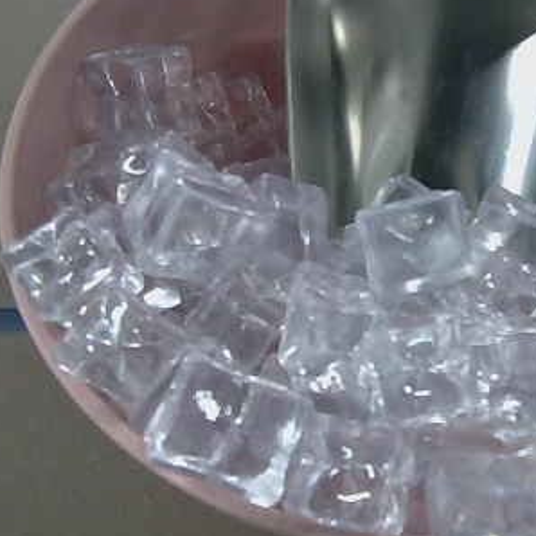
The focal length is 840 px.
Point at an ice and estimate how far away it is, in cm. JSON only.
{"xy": [204, 409], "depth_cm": 17.7}
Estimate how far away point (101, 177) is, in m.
0.224
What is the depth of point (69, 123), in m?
0.221
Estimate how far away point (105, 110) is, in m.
0.235
